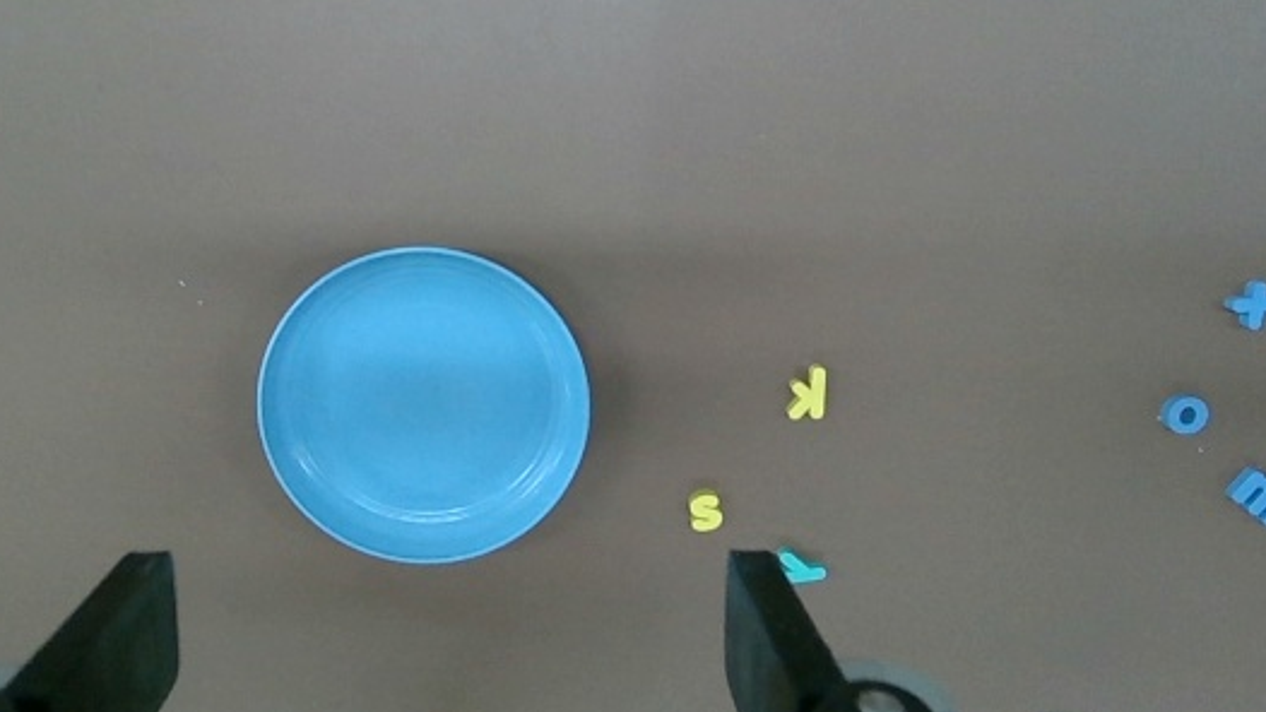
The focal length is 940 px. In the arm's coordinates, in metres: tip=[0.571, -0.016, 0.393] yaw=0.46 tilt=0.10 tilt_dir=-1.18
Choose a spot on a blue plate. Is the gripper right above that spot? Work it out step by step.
Blue plate: pixel (427, 402)
Where the gripper would land: (500, 195)
Error right in the picture ≈ -0.047 m
Error up in the picture ≈ -0.127 m
Picture right, in the arm's axes = (cos(yaw), sin(yaw)) = (cos(0.46), sin(0.46)) = (0.896, 0.444)
Picture up, in the arm's axes = (-sin(yaw), cos(yaw)) = (-0.444, 0.896)
Move = error right × picture right + error up × picture up = -0.047 × (0.896, 0.444) + (-0.127) × (-0.444, 0.896) = (0.014, -0.135) m
Goal = tip + move = (0.571, -0.016) + (0.014, -0.135) = (0.585, -0.151) m
Distance to move = √(0.014² + (-0.135)²) = 0.136 m
Lined up (within 0.02 m)? 0.136 ≥ 0.02, so no
